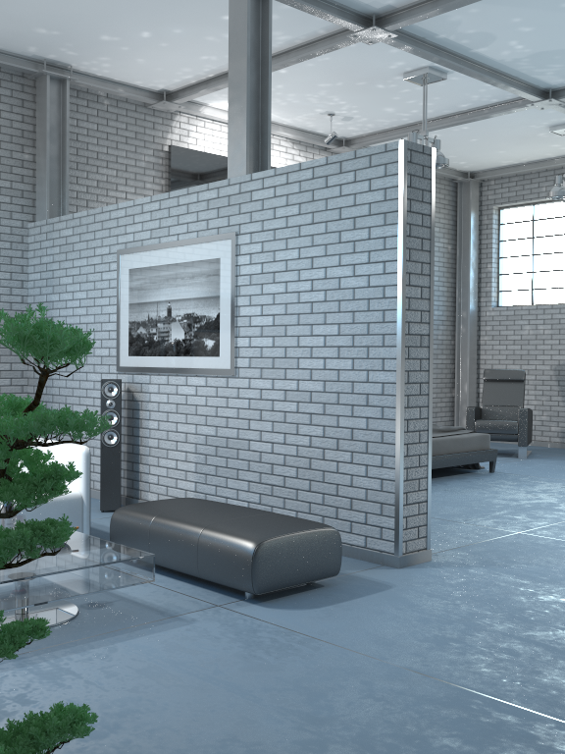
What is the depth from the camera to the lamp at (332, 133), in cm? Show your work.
Opposite edges: (334, 112), (329, 147)
True size across the line of sight ~ 40.5 cm
Size in pixels = sqrt((334 - 329)**2 + (147 - 112)**2) = 35 px
Focal length ~ 870 px
Distance from the camera = focal length * true size / size in pixels = 870 * 40.5 / 35 = 1006.7 cm
